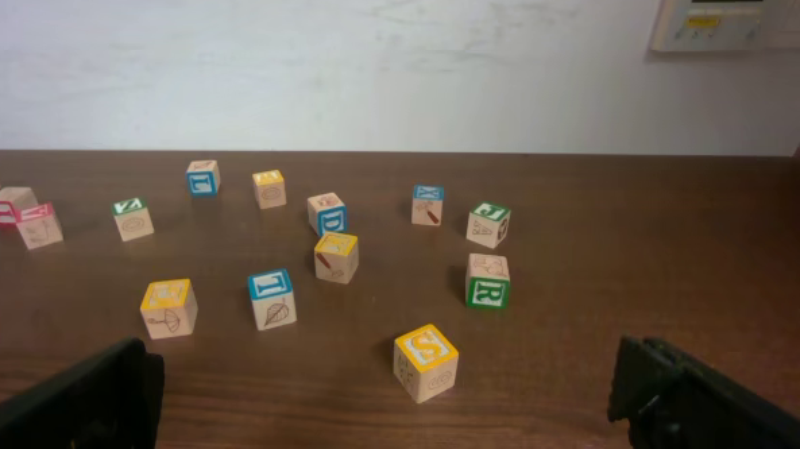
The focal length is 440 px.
(1) Suppose the picture is rotated 270 degrees clockwise. Is the W-sided cube at (270, 289) then in the top or bottom half?
Solution: bottom
(2) In the camera view, which side of the W-sided cube at (270, 289), left or right, faces away from the gripper?
Solution: left
(3) Counting everything to the gripper's left as seen by the camera, is the green R-sided cube at (486, 287) one of the things counted?
Solution: no
